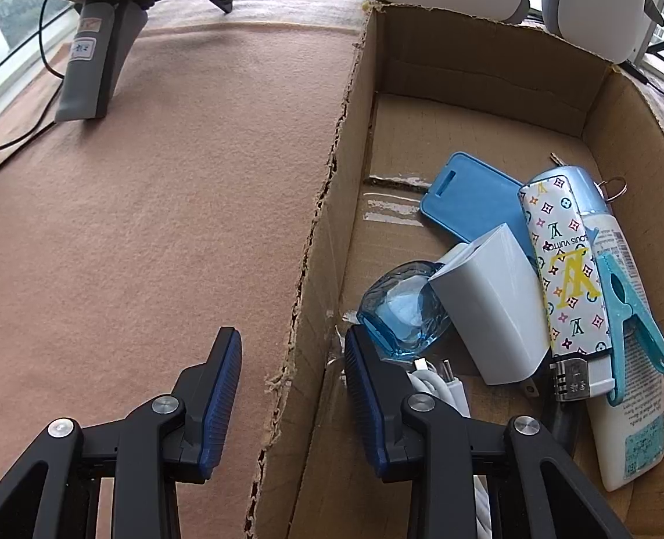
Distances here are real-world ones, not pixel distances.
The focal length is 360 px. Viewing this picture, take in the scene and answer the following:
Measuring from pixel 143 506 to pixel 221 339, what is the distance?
0.060 meters

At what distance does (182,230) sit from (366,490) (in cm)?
12.2

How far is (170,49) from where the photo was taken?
215 mm

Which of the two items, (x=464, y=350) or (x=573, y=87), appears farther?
(x=573, y=87)

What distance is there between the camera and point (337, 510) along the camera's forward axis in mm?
93

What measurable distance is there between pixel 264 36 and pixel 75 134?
15.0 centimetres

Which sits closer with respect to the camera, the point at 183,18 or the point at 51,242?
the point at 51,242

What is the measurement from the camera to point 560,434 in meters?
0.087

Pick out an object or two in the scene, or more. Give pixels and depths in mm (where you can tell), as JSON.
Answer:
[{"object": "white cable", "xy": [440, 381]}, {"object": "pink felt tabletop", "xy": [126, 219], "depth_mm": 143}, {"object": "cardboard box", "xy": [487, 73], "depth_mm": 157}, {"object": "flat blue card holder", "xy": [472, 201], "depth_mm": 128}, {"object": "white bottle", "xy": [632, 416]}, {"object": "light-blue clothes peg", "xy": [632, 317]}]

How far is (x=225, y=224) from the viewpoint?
0.143m

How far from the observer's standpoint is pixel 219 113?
6.90 inches

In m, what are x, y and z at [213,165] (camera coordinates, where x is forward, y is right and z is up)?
(0.157, -0.055, 0.049)

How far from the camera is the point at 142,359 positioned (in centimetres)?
11.6

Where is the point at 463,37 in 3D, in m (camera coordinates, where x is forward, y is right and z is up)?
(0.144, 0.070, 0.114)

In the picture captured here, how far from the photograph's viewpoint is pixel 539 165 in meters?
0.157

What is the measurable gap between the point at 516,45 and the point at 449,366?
157 mm

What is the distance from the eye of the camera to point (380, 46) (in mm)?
153

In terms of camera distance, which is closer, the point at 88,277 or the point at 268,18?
the point at 88,277
